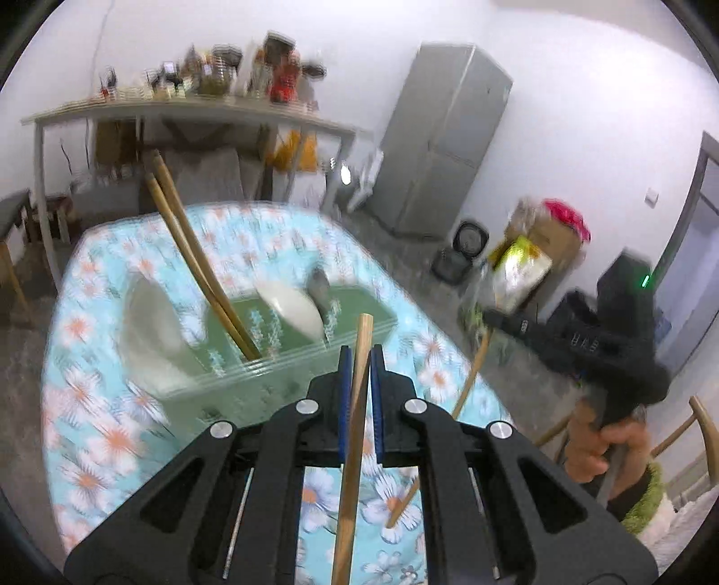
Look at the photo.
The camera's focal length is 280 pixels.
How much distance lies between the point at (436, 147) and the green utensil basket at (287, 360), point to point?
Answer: 1.959 metres
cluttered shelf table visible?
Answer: yep
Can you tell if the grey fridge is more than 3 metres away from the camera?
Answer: nope
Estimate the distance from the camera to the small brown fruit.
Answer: not in this picture
